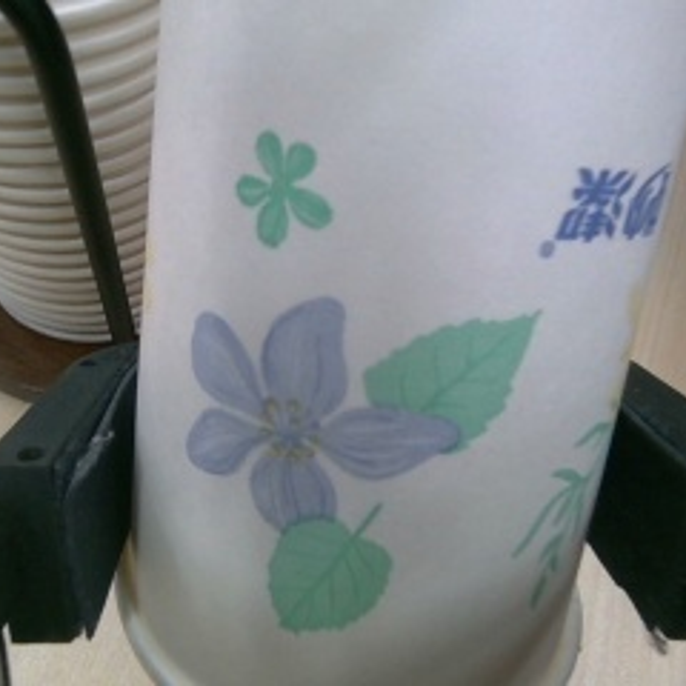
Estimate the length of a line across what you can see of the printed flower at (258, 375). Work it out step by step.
Physical size ≈ 2.0 cm
Endpoints: (201, 315), (355, 477)
Apparent size = √((355 - 201)² + (477 - 315)²) = 224 px
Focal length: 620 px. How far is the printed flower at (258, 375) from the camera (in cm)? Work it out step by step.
Depth = focal length × physical size / apparent size = 620 × 2.0 / 224 = 5.5 cm
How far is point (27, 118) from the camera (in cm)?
11.4
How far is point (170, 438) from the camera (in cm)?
6.3
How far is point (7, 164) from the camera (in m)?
0.124
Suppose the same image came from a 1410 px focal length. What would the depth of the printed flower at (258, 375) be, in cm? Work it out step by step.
Depth = focal length × physical size / apparent size = 1410 × 2.0 / 224 = 12.6 cm
